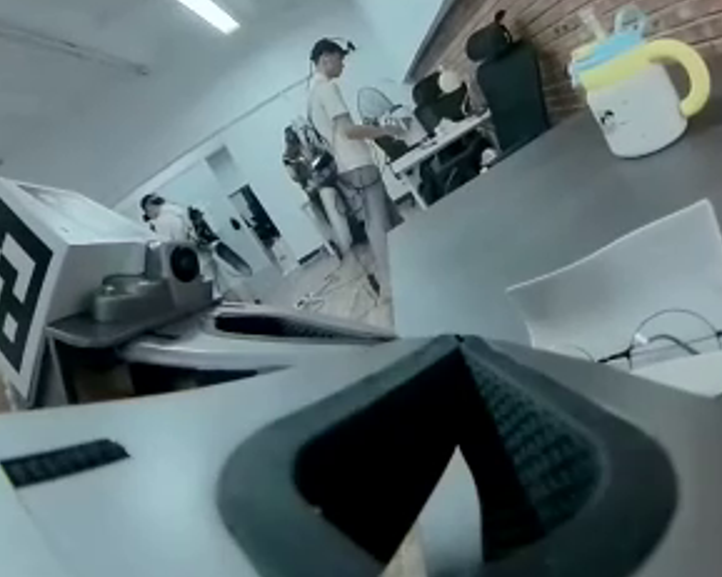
### I'd like the distance from the camera to point (375, 318).
[1] 2.42 metres
[2] 3.77 metres
[1] 2.42 metres

### How much distance separates the camera from point (465, 473)?
[1] 0.24 metres
[2] 0.17 metres
[1] 0.24 metres

### How far back from the lens is point (578, 101)?
[1] 2.50 metres
[2] 1.24 metres
[2] 1.24 metres

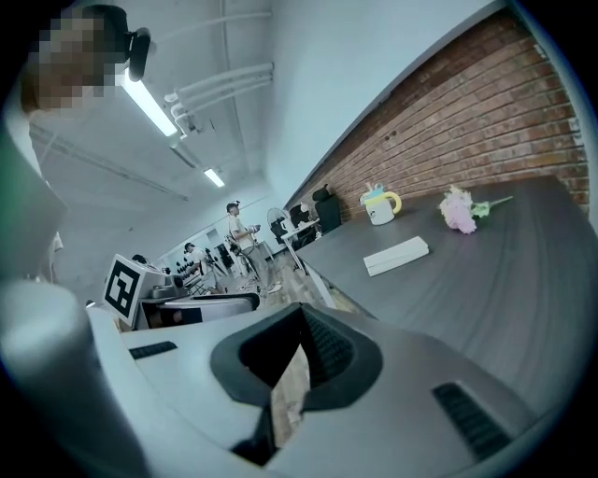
### I'd like the distance from the camera to point (224, 306).
[1] 0.06 metres
[2] 0.13 metres
[2] 0.13 metres

### How much distance separates the camera from point (206, 152)?
[1] 0.26 metres
[2] 0.53 metres
[3] 2.08 metres
[4] 1.05 metres
[3] 2.08 metres

### How far back from the lens is point (278, 212)?
[1] 7.19 metres
[2] 5.05 metres
[3] 3.55 metres
[3] 3.55 metres

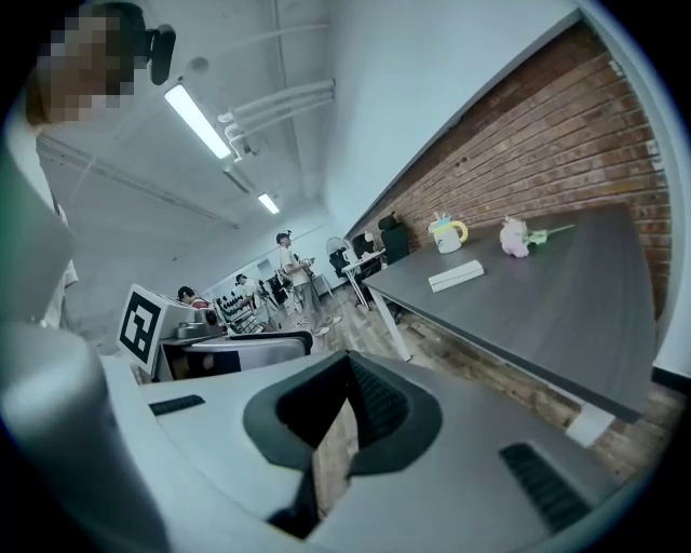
### I'd like the distance from the camera to point (449, 194).
[1] 1.09 metres
[2] 0.73 metres
[1] 1.09 metres

### How much distance separates the camera from point (332, 271)?
[1] 2.93 metres
[2] 4.89 metres
[3] 8.14 metres
[2] 4.89 metres

### How far back from the lens is point (482, 200)?
[1] 0.85 metres
[2] 0.48 metres
[1] 0.85 metres

